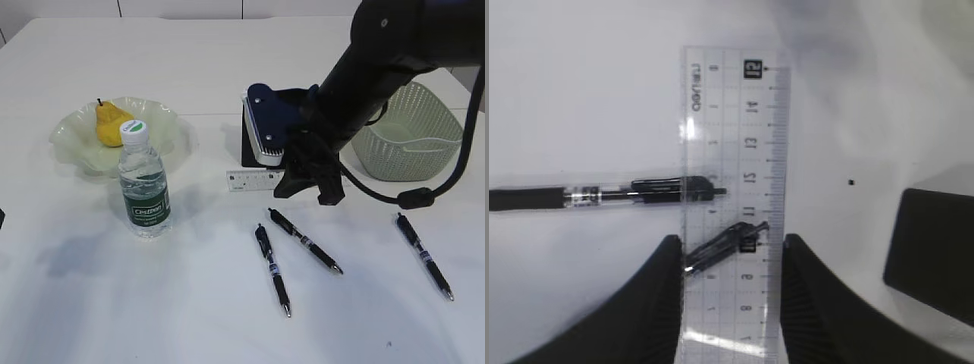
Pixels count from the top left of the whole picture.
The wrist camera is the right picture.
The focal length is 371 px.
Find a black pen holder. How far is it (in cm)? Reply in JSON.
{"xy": [932, 251], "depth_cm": 24.4}
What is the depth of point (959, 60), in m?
0.293
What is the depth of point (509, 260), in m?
0.207
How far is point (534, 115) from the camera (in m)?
0.208
